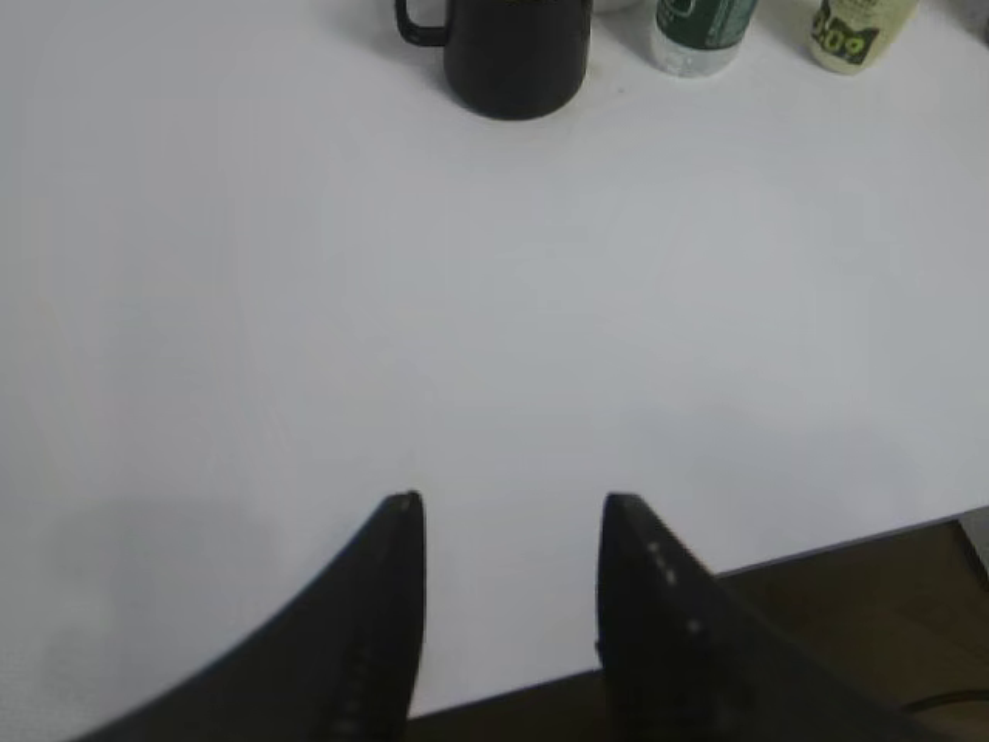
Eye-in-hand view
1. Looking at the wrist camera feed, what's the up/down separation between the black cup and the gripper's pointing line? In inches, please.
up by 3.0
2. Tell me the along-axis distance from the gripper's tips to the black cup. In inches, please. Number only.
14.1
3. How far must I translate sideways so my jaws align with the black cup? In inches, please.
right by 0.3
